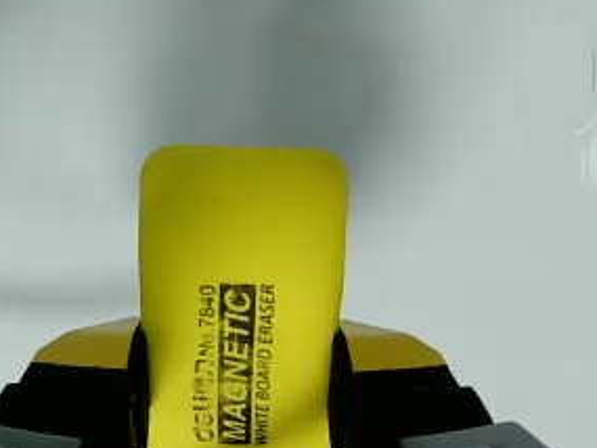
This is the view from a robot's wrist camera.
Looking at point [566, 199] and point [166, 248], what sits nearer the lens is point [166, 248].
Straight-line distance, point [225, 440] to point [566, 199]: 18.8 cm.
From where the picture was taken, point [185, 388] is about 9.3 cm away.
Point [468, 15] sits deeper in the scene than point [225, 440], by 7.4 cm.
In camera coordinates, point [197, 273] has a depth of 9.2 cm.
